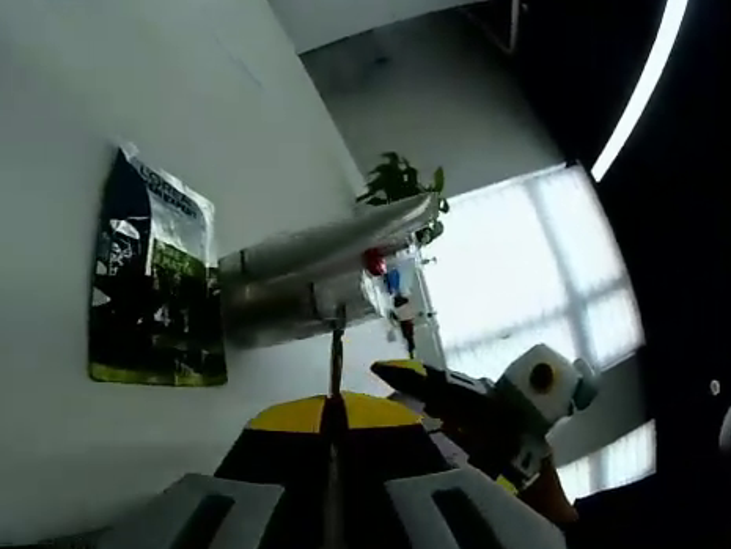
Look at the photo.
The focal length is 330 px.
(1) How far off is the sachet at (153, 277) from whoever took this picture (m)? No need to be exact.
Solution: Around 0.18 m
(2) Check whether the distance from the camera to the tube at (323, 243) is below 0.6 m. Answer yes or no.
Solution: Yes
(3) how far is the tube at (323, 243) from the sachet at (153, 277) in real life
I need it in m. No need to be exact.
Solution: Around 0.12 m
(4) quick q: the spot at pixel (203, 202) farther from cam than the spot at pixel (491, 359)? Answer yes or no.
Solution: No
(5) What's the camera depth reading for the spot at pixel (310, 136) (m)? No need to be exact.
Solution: Around 0.80 m
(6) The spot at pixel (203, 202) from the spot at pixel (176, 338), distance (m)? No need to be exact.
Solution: Around 0.13 m
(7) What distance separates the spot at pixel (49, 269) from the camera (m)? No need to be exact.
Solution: Around 0.11 m
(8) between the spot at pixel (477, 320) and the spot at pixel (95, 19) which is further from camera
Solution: The spot at pixel (477, 320)
